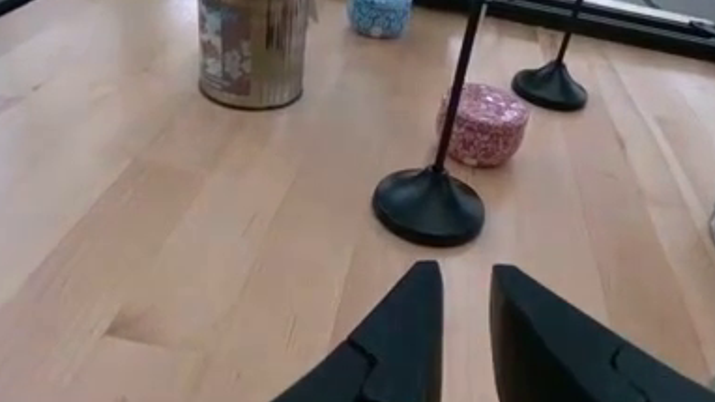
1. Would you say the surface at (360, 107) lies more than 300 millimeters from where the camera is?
yep
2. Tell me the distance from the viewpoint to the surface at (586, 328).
~77 millimeters
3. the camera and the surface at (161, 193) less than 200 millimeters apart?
nope
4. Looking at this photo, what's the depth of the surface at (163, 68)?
~483 millimeters
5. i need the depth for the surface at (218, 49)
~423 millimeters
